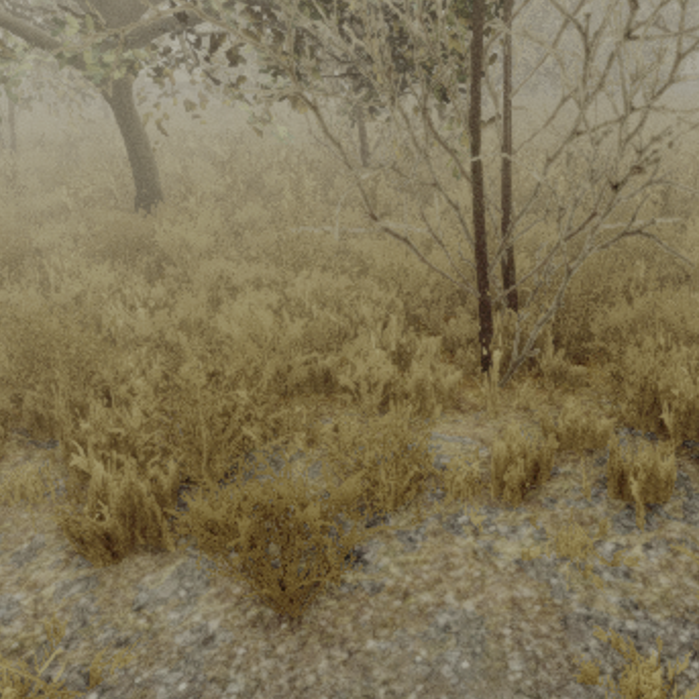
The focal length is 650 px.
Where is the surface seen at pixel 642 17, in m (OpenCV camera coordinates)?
(8.68, -9.80, 17.92)

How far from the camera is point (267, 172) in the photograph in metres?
9.41

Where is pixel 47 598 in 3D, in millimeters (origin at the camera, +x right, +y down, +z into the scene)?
(-1206, 1012, 2892)

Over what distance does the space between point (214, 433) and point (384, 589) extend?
46.5 inches

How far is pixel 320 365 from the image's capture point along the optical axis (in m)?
4.51

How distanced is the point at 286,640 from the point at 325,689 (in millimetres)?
272

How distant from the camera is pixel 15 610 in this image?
2.85 meters

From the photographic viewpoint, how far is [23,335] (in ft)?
14.6

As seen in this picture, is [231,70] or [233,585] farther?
[231,70]

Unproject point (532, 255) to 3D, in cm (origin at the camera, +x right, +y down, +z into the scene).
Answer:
(201, -102, 682)

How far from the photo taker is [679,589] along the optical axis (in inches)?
101

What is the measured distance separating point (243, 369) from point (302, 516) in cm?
167

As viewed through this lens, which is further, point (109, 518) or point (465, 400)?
point (465, 400)

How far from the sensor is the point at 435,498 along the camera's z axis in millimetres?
3233

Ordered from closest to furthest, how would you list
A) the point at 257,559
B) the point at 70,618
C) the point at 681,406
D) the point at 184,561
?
the point at 257,559 < the point at 70,618 < the point at 184,561 < the point at 681,406

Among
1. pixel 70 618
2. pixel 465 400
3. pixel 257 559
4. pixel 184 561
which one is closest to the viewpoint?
pixel 257 559

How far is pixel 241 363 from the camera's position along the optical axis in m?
3.69

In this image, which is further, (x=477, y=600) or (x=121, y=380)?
(x=121, y=380)

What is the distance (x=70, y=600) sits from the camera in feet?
9.41

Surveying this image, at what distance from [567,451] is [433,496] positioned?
84 cm

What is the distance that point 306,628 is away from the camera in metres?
2.60

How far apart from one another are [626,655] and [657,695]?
18 cm

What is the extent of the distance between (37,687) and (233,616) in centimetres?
67
